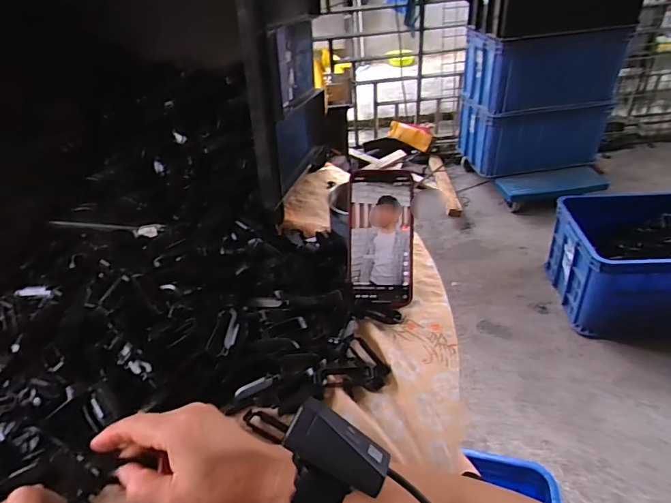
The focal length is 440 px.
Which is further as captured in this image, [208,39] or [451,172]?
[451,172]

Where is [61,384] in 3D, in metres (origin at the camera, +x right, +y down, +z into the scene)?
(-0.252, 0.123, 0.404)

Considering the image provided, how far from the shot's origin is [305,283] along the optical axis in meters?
0.51

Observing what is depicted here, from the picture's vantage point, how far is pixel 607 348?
5.104 feet

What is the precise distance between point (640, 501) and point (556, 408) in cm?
28.5

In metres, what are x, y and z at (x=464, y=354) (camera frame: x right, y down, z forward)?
(0.446, 0.356, 1.516)

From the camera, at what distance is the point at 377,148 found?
2650mm

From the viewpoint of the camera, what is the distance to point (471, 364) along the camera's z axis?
149.4 cm

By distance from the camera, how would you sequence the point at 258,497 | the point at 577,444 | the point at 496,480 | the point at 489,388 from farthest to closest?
the point at 489,388, the point at 577,444, the point at 496,480, the point at 258,497

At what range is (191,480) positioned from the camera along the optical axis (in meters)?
0.29

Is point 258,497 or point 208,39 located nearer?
point 258,497

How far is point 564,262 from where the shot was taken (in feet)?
5.52

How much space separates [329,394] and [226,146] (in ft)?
1.42

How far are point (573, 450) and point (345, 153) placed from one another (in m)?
1.74

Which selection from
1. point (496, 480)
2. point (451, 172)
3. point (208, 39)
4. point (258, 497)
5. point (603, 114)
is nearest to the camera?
point (258, 497)

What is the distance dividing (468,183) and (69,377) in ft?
8.00

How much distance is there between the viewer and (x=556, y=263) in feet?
5.81

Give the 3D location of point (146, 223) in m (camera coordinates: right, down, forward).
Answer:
(-0.267, -0.039, 0.622)

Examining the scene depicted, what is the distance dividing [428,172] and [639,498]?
1.84 m

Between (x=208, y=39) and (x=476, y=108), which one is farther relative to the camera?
(x=476, y=108)

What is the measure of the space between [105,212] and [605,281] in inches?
61.68

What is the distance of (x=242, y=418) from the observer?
0.41 metres

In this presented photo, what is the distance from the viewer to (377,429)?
403mm
